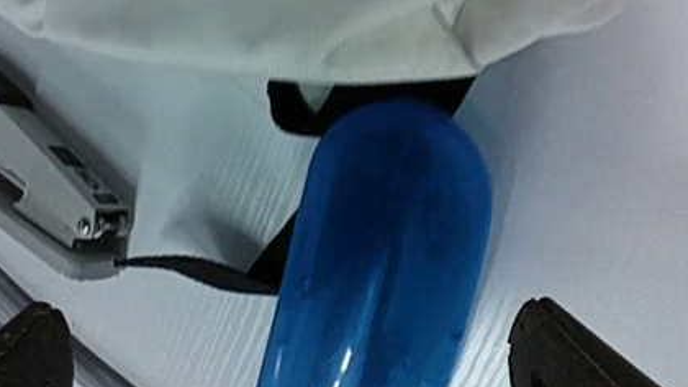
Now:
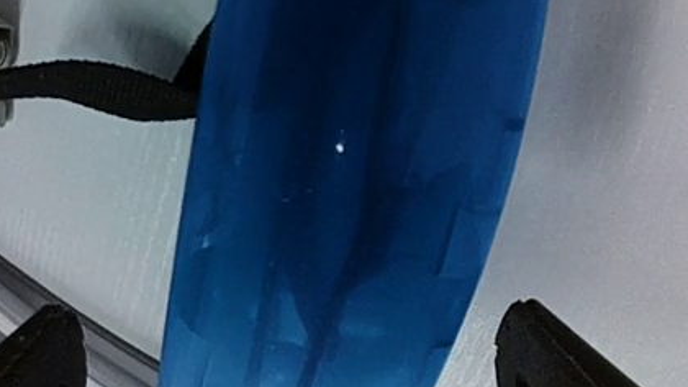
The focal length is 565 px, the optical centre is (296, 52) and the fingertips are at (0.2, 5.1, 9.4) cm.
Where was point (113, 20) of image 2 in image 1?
[206, 217]
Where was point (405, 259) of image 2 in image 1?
out of view
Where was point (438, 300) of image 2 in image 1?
out of view
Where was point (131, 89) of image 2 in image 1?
[222, 274]
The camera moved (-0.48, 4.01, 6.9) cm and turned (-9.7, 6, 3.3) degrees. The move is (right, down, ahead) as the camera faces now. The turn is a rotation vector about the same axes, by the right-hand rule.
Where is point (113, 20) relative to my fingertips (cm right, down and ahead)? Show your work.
Match in image 1: (206, 217)
Lens distortion: too large to triangulate
Depth ~ 15.0 cm
Right of the camera ~ -5.0 cm
Down from the camera ~ -0.9 cm
Offset = (right, down, depth) - fingertips = (-5.0, -0.9, 15.0) - (0.2, 5.1, 9.4) = (-5.2, -6.0, 5.6) cm
Would closing now pinch that exact spot? no
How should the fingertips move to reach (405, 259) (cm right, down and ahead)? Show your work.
Match in image 1: out of view, so can't triangulate
Depth ~ 9.5 cm
Right of the camera ~ 2.0 cm
Down from the camera ~ 3.7 cm
Offset = (right, down, depth) - fingertips = (2.0, 3.7, 9.5) - (0.2, 5.1, 9.4) = (1.8, -1.4, 0.1) cm
Would closing now pinch that exact spot? maybe
